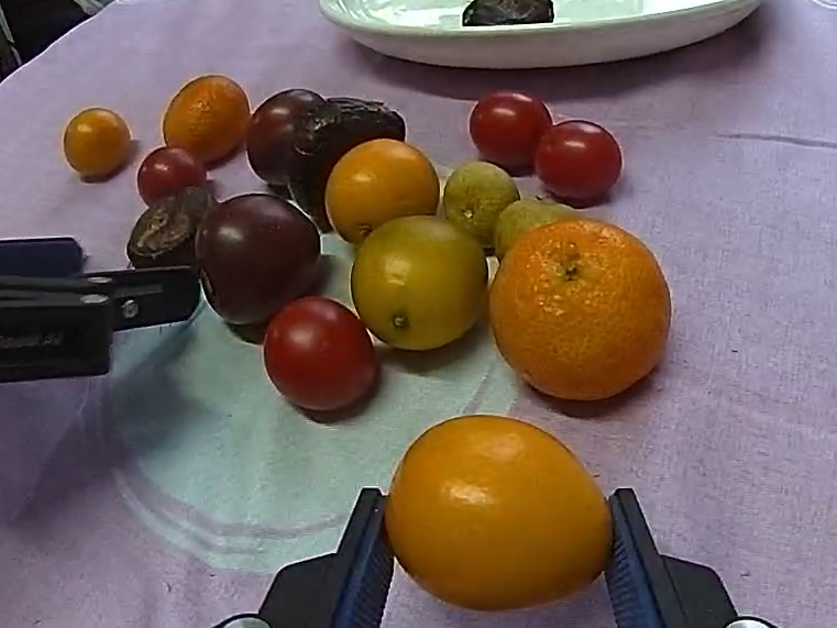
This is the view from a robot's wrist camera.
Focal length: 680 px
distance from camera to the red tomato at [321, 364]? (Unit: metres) 0.171 m
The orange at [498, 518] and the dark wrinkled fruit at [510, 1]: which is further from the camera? The dark wrinkled fruit
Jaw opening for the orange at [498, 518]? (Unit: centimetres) 3.6 cm
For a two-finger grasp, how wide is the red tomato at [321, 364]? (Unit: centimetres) 2.9 cm
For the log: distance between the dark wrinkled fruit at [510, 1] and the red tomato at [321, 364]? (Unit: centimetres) 20.5 cm
